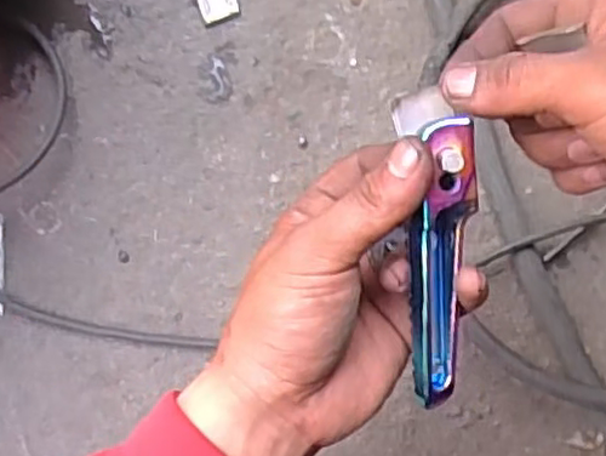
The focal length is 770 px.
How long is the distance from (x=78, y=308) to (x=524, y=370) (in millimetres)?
294

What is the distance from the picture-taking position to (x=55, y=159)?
0.511m

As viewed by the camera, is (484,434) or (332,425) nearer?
(332,425)

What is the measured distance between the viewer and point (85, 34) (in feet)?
1.687

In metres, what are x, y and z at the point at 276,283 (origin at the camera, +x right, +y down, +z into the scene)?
(-0.009, 0.019, 0.271)

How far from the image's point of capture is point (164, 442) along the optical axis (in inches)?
11.10

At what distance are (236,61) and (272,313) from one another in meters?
0.274

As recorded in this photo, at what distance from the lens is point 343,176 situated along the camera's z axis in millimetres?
308

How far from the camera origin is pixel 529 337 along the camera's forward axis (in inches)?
19.09

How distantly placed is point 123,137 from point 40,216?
7.7cm

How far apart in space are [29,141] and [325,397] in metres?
0.323

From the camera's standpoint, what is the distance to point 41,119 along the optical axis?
1.690ft

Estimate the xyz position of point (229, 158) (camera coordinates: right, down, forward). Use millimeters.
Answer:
(-48, -46, 510)

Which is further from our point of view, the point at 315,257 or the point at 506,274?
the point at 506,274

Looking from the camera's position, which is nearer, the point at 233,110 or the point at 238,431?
the point at 238,431

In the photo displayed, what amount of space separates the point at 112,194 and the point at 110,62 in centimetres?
8.7

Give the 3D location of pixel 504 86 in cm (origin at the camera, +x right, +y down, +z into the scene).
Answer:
(6.9, -4.8, 25.9)

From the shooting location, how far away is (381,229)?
265 millimetres

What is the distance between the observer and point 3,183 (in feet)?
1.705

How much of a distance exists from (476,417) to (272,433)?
25.3 centimetres

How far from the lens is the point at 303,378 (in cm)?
27.3
